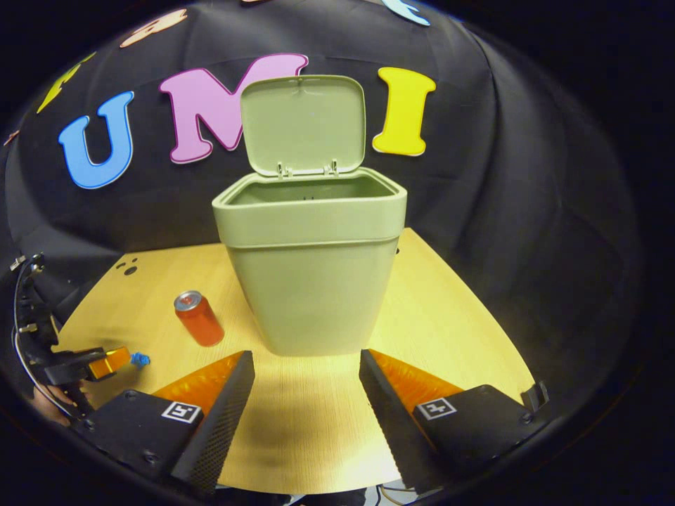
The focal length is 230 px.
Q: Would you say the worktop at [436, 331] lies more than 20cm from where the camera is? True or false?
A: True.
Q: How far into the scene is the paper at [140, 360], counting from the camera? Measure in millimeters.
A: Roughly 263mm.
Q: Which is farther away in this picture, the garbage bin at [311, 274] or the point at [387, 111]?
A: The point at [387, 111].
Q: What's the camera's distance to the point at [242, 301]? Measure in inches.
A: Roughly 17.6in.
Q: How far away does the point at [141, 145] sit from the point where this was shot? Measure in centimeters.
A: Roughly 34.0cm.
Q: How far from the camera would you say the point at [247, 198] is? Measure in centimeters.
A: Roughly 30.8cm.
